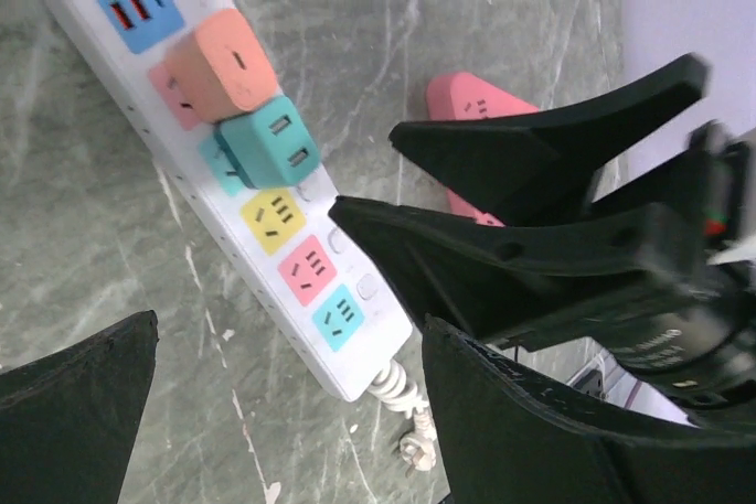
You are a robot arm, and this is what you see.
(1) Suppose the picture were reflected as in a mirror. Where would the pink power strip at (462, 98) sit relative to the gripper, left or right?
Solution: left
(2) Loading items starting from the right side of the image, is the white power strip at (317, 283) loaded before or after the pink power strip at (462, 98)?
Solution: after
